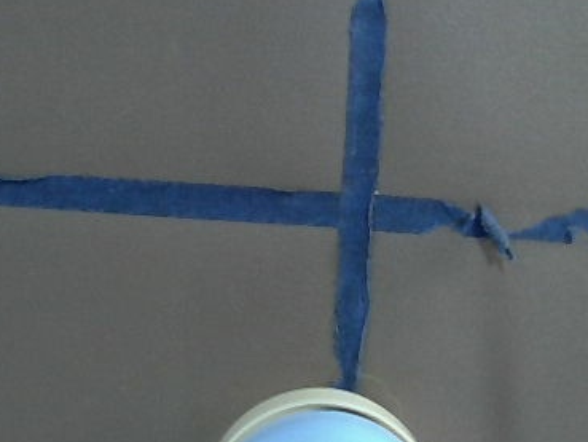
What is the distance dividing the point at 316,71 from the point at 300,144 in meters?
0.021

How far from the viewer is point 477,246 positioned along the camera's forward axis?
0.681ft

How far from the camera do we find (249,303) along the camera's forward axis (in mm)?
204

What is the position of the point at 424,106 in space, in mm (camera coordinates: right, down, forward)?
(36, -32, 209)

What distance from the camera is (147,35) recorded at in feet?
0.678

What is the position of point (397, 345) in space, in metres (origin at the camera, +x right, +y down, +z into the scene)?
(0.028, 0.034, 0.205)

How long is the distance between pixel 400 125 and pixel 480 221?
0.113 feet

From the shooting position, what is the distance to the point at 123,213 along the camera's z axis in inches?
8.03

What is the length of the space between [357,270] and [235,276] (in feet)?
0.112

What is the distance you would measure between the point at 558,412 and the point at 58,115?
0.529 ft

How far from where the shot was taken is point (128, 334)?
20.3cm

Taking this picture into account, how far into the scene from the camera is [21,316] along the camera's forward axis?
20.1 centimetres

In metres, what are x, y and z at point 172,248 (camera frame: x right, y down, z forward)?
(-0.034, 0.008, 0.204)

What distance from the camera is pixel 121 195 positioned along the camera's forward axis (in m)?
0.204

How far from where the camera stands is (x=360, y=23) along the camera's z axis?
20.9 cm

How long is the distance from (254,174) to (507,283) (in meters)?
0.076

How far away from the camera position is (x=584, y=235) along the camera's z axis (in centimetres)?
20.9

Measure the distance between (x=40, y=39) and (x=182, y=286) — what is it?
81 millimetres
